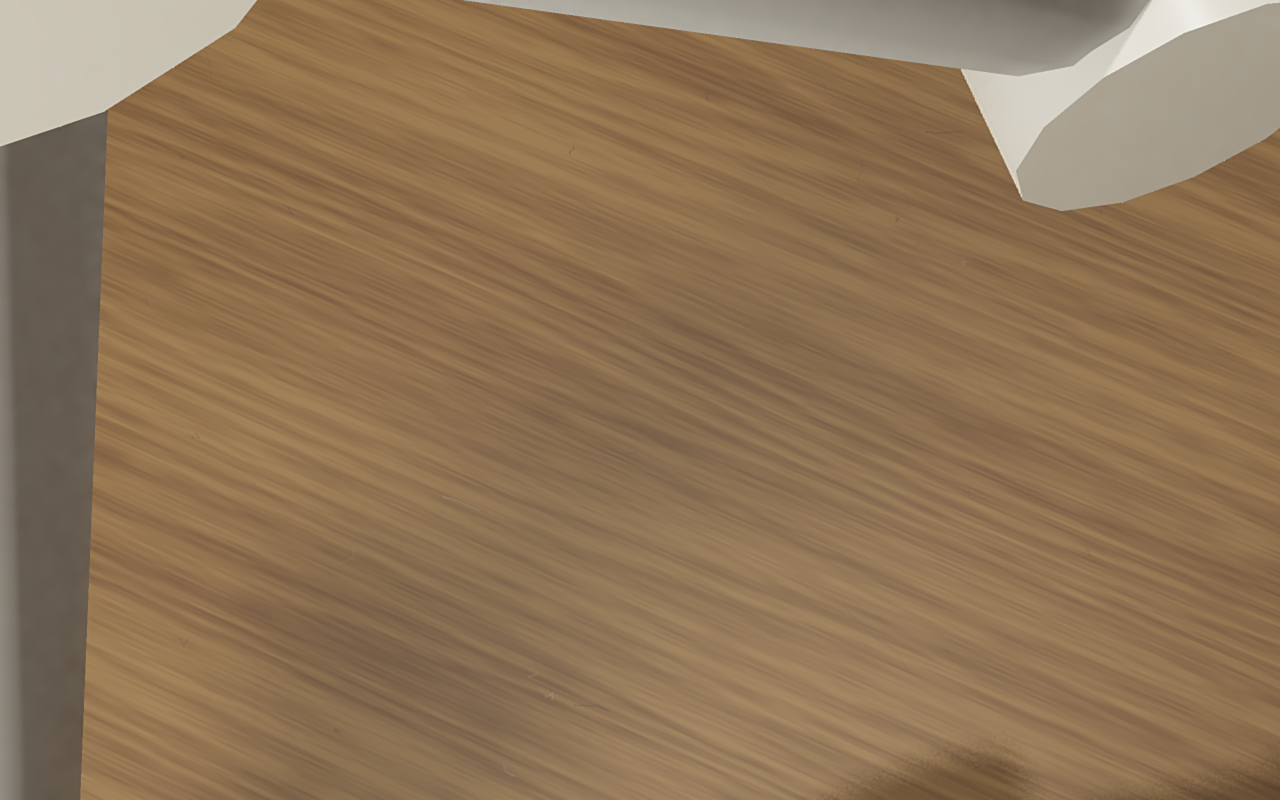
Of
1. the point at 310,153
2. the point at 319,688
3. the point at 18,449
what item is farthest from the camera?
the point at 310,153

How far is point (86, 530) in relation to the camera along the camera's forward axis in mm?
309

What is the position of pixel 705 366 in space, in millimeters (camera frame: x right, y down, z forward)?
(19, -10, 742)

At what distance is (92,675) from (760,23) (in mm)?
481

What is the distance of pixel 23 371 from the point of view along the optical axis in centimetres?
24.1

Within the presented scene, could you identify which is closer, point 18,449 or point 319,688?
point 18,449

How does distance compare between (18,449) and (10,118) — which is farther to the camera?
(18,449)

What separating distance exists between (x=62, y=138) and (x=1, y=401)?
40mm

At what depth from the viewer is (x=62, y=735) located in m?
0.36

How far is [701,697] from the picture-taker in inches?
27.81

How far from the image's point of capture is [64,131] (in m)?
0.21

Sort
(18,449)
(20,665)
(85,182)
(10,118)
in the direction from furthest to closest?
(20,665) → (18,449) → (85,182) → (10,118)

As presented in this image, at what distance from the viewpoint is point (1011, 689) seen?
0.71 meters

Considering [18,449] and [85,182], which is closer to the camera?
[85,182]

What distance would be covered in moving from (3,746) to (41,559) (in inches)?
2.23

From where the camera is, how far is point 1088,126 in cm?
35.7

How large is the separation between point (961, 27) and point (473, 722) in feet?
1.41

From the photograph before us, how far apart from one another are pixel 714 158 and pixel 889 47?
46.1 centimetres

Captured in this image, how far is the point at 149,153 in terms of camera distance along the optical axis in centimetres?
76.9

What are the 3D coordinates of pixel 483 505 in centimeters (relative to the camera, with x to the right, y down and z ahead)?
(-4.5, 3.0, 72.7)

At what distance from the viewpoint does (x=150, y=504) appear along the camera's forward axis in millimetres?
729

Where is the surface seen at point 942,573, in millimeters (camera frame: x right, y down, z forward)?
(86, 49, 719)
